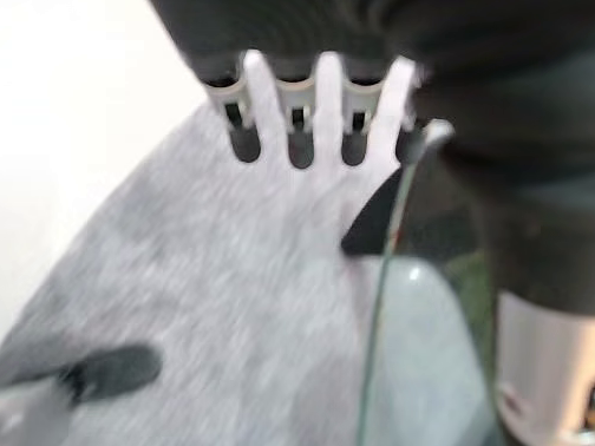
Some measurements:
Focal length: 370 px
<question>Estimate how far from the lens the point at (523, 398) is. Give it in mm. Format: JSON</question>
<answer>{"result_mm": 125}</answer>
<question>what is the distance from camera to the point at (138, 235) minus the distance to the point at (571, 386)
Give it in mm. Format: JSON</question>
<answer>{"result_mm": 492}</answer>
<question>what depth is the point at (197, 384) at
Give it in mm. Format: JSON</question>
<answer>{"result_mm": 558}</answer>
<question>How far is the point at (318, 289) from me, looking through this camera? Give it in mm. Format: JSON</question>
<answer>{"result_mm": 669}</answer>
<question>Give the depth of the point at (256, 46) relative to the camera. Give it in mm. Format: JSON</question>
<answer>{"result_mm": 128}</answer>
